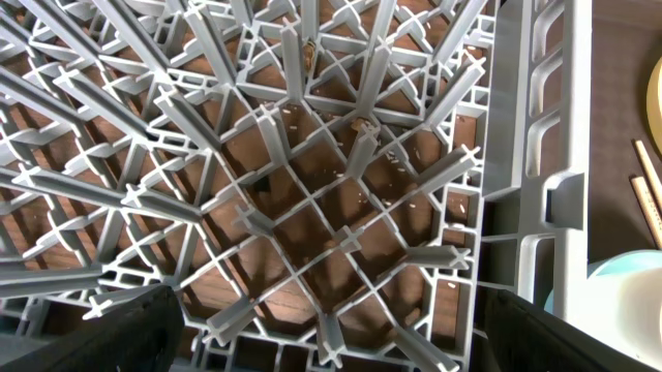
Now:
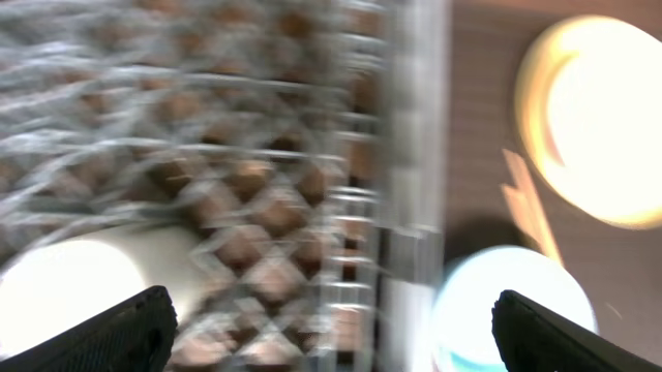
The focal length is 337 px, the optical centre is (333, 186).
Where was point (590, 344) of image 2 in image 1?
on the gripper
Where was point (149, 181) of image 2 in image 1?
hidden
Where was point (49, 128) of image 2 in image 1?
[184, 69]
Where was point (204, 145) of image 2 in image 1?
[322, 97]
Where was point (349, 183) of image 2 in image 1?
hidden
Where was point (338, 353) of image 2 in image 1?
[438, 333]
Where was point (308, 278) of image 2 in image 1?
[412, 244]
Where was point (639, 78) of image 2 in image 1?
out of view
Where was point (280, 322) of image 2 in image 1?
[379, 288]
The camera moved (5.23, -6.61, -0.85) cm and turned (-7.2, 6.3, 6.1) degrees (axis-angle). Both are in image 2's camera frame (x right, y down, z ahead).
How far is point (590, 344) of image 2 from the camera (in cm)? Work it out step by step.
In image 1: it moves with the camera, so can't triangulate
Depth ≈ 6.4 cm
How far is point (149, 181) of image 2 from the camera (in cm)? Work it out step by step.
In image 1: hidden, so can't triangulate
Depth ≈ 25.3 cm
